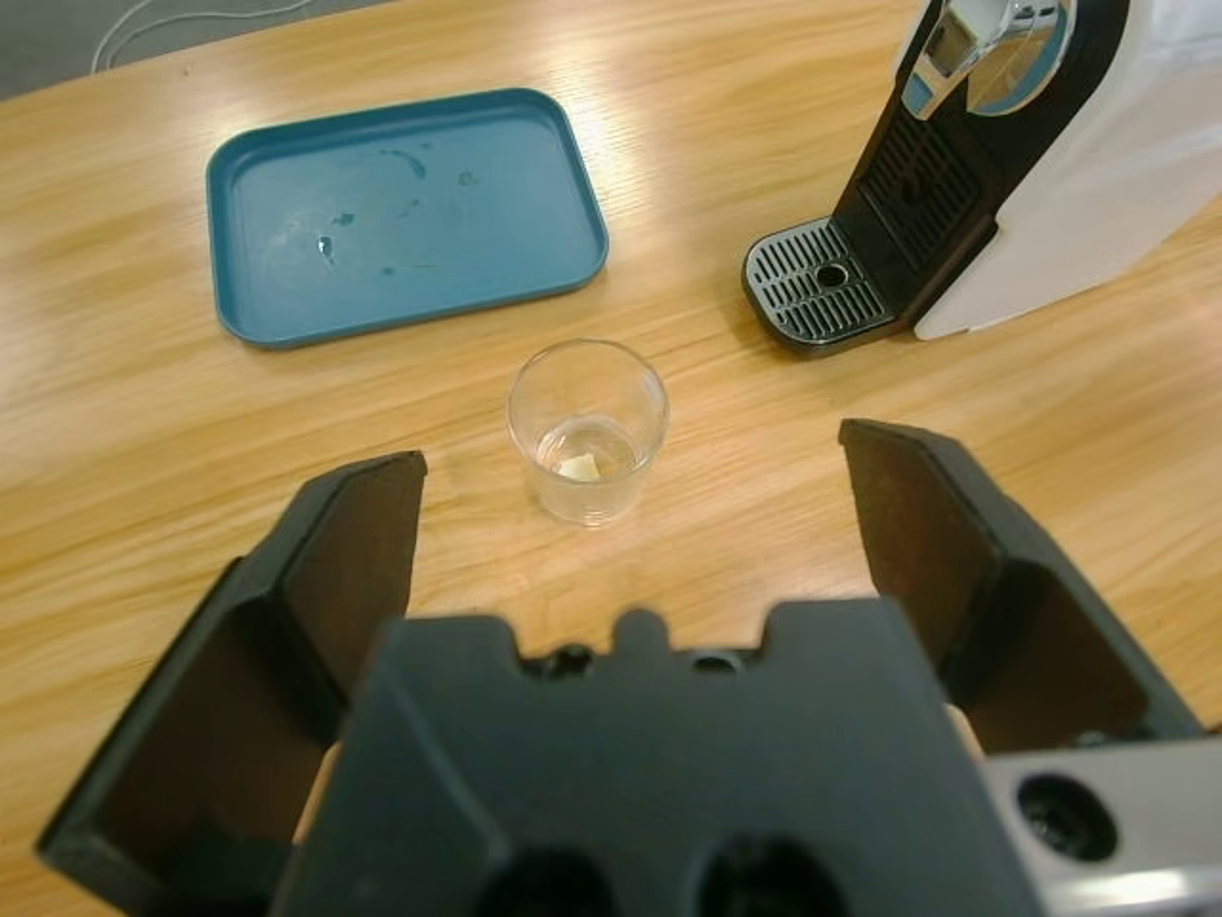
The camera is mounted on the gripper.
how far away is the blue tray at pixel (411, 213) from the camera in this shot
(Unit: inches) That's 14.7 in.
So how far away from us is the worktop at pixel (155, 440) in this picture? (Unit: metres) Estimated at 0.317 m.
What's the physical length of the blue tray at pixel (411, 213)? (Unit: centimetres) Roughly 24.3 cm at its longest.
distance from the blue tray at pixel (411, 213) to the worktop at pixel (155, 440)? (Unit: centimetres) It's about 20.6 cm.
